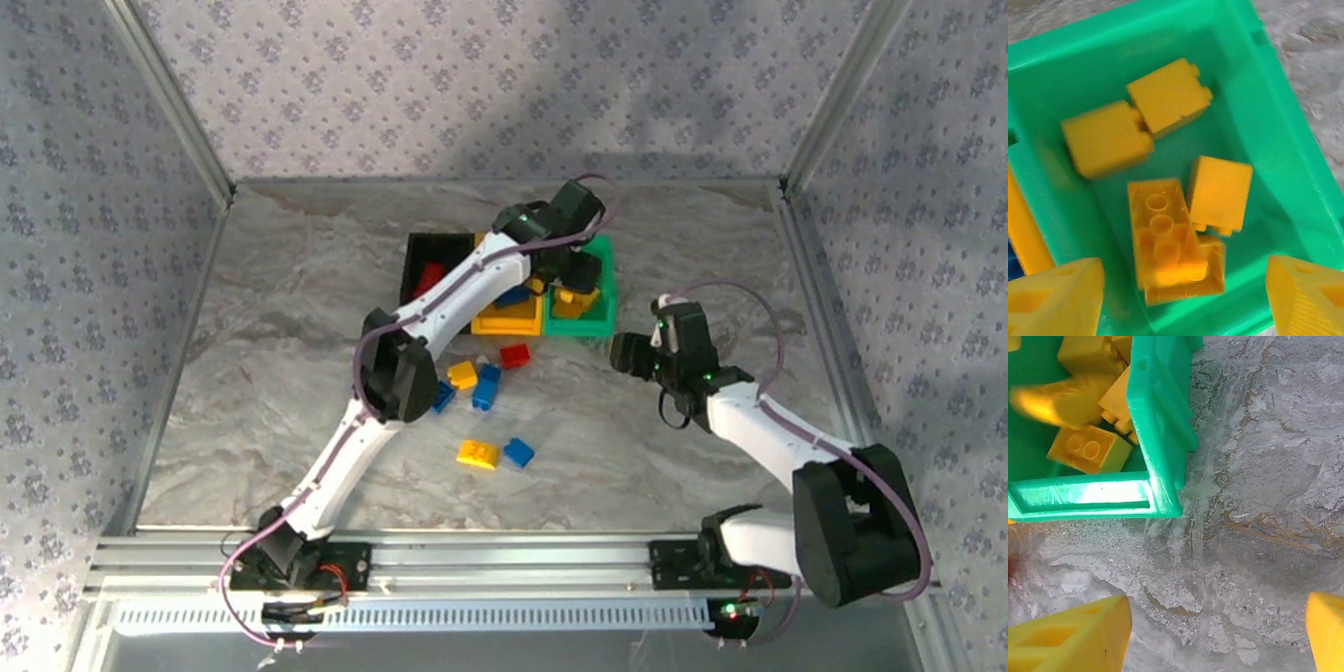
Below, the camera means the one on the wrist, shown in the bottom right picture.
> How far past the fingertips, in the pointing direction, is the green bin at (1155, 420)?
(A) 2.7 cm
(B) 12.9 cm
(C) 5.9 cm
(C) 5.9 cm
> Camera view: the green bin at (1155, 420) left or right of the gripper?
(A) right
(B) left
(B) left
